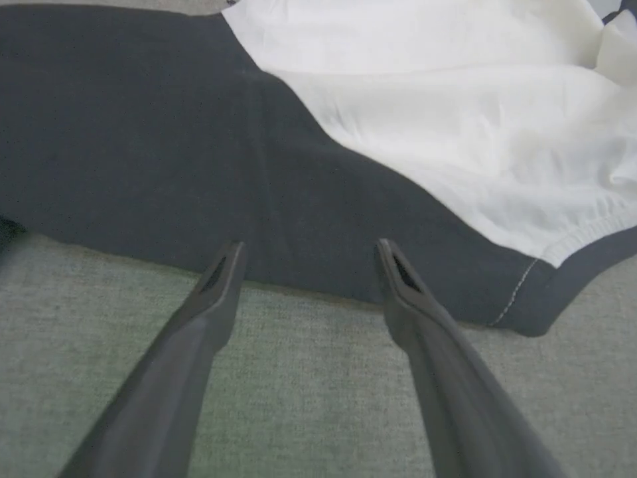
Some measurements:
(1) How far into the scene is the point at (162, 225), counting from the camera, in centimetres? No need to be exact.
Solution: Approximately 13 cm
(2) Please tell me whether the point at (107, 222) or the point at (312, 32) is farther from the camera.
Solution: The point at (312, 32)
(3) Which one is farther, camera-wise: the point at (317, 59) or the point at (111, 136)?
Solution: The point at (317, 59)
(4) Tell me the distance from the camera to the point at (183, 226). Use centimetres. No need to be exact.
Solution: Approximately 13 cm
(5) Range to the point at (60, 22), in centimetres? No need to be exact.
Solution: Approximately 15 cm
